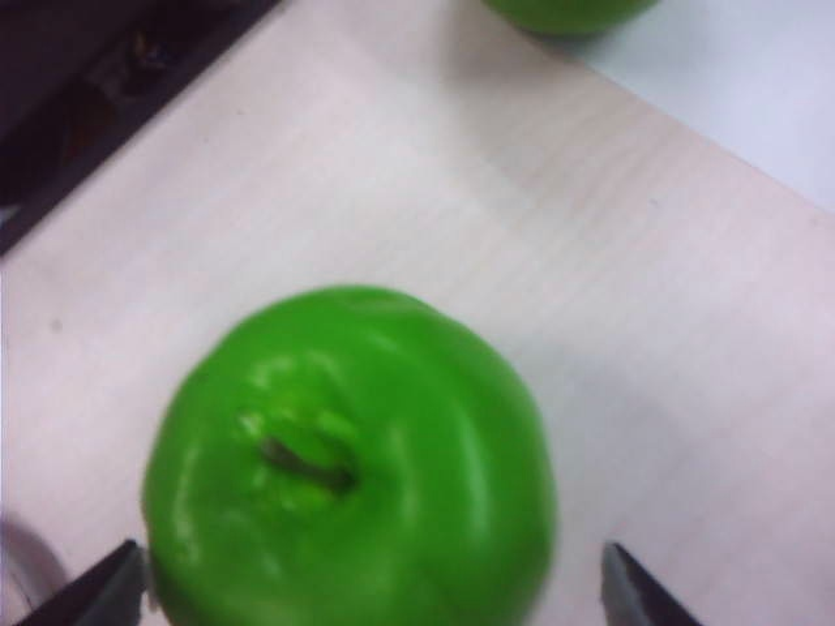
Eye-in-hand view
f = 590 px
Give the pixel coordinates of a green apple.
Answer: (350, 457)
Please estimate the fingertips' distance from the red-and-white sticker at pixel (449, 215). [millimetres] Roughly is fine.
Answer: Not in this picture
